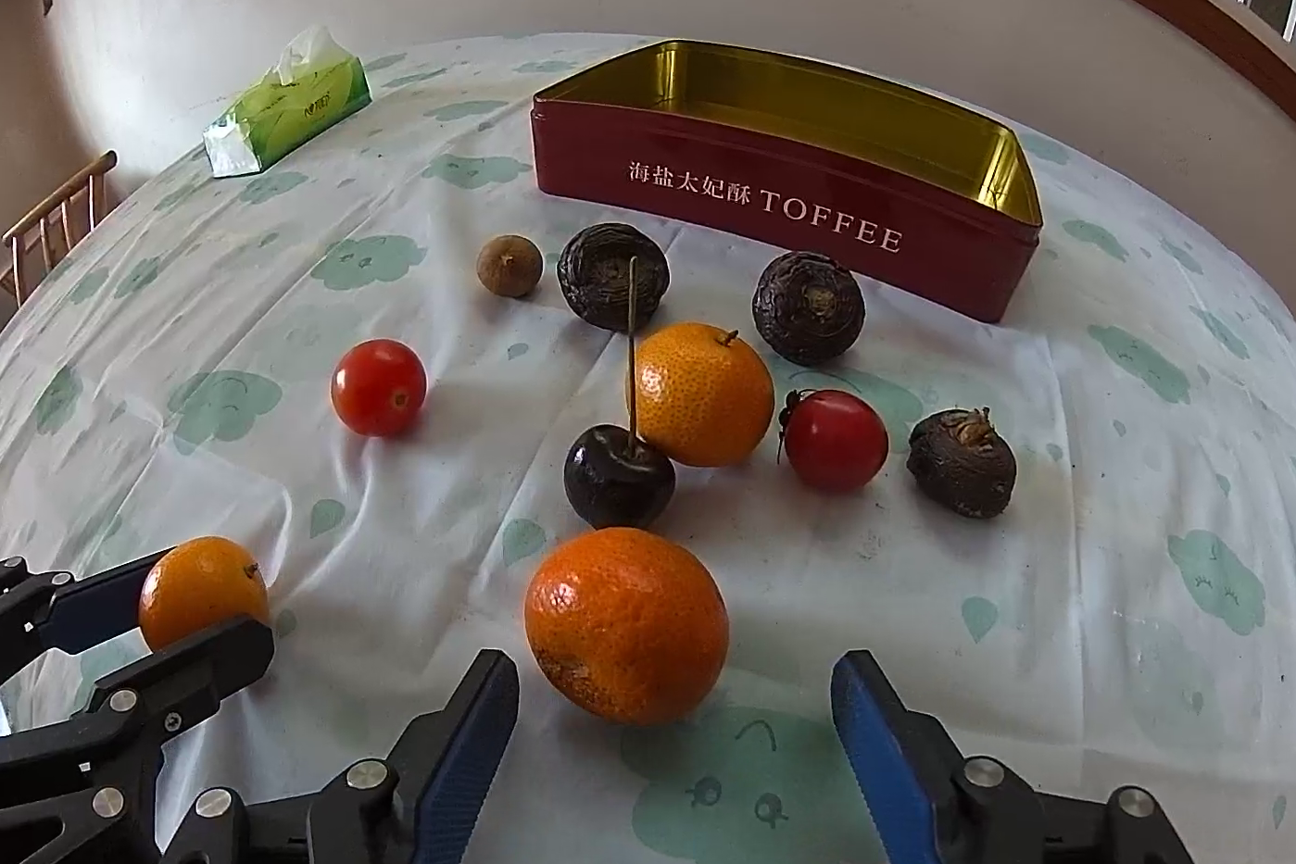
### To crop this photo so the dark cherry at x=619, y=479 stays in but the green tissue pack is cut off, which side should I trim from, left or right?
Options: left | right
left

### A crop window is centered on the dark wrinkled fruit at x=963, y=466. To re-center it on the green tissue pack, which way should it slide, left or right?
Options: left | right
left

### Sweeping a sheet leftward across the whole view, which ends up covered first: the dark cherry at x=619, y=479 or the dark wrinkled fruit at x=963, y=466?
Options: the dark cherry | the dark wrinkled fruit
the dark wrinkled fruit

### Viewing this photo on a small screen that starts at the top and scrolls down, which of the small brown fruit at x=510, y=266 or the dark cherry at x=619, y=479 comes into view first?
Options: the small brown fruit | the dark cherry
the small brown fruit

